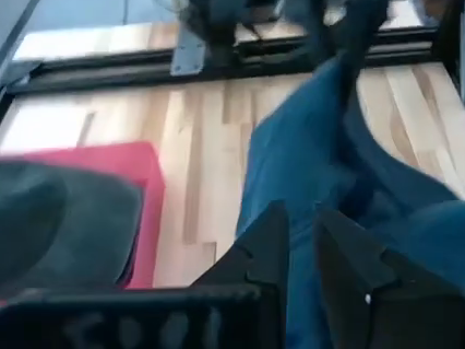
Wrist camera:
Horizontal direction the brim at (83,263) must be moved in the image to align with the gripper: right.
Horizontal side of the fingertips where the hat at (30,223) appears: left
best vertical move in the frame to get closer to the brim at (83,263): down
